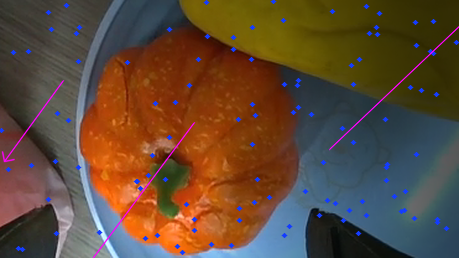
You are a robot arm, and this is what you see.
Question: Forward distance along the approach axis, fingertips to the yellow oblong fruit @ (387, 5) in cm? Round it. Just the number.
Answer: 3

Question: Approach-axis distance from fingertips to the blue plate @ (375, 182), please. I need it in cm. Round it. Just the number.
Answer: 3

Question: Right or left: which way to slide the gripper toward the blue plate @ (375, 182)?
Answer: right

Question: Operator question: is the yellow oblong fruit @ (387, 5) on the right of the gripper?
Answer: yes

